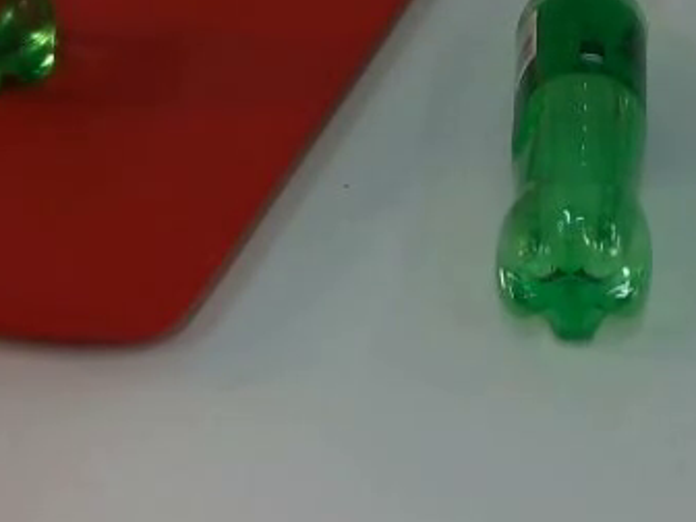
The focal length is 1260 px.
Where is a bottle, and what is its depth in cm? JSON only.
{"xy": [572, 251], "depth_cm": 47.4}
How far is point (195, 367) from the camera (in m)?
0.51
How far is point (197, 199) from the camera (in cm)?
56.6
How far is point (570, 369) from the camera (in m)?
0.49
